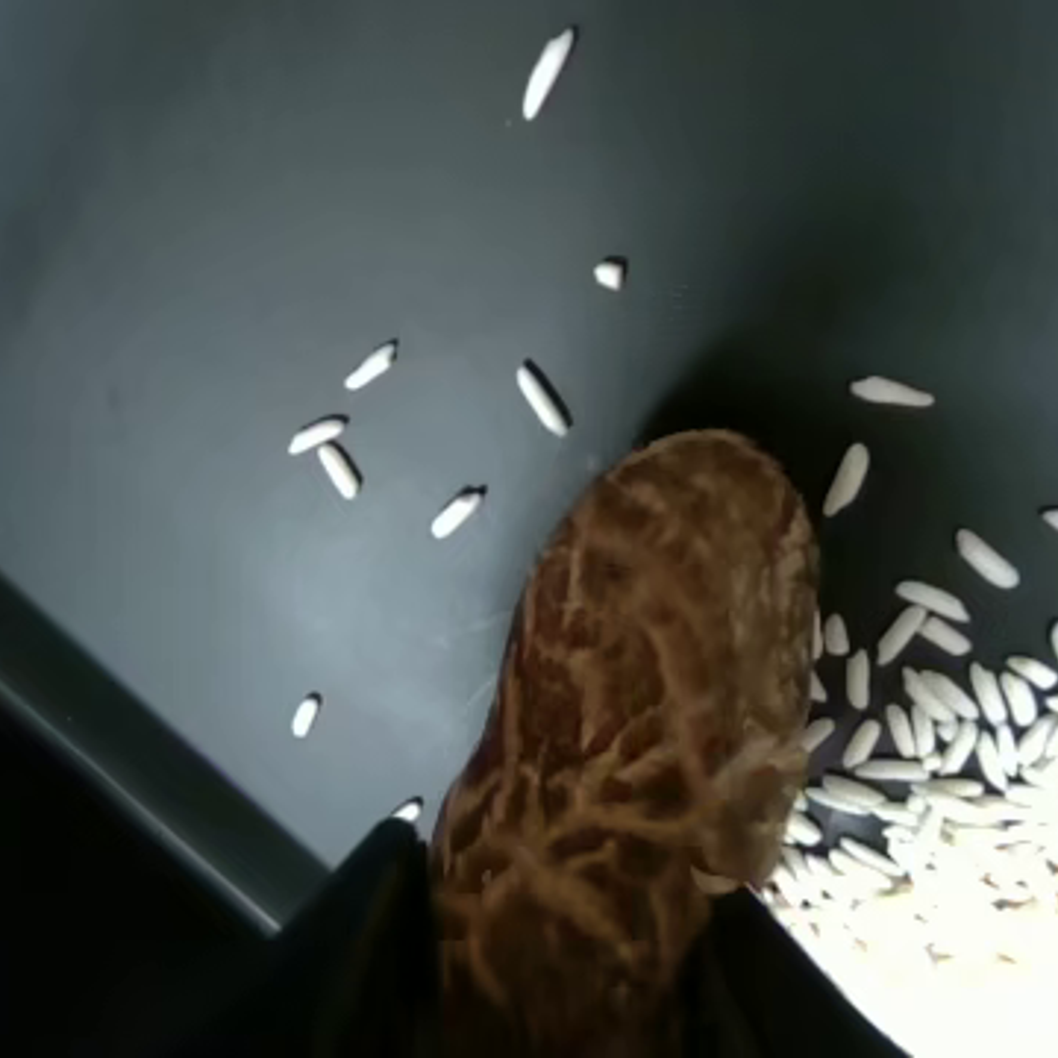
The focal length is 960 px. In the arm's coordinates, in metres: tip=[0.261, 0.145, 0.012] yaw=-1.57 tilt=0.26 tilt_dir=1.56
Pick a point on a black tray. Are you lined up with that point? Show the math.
Black tray: pixel (965, 195)
Going straight down, the gripper lands at: (569, 767)
Error right in the picture ≈ 0.031 m
Error up in the picture ≈ 0.064 m
Picture right, in the arm's axes = (cos(yaw), sin(yaw)) = (cos(-1.57), sin(-1.57)) = (0.001, -1.000)
Picture up, in the arm's axes = (-sin(yaw), cos(yaw)) = (1.000, 0.001)
Move = error right × picture right + error up × picture up = 0.031 × (0.001, -1.000) + 0.064 × (1.000, 0.001) = (0.064, -0.031) m
New position = tip + move = (0.261, 0.145) + (0.064, -0.031) = (0.325, 0.114) m
Length of the move = √(0.064² + (-0.031)²) = 0.071 m
Lined up (within 0.02 m)? 0.071 ≥ 0.02, so no
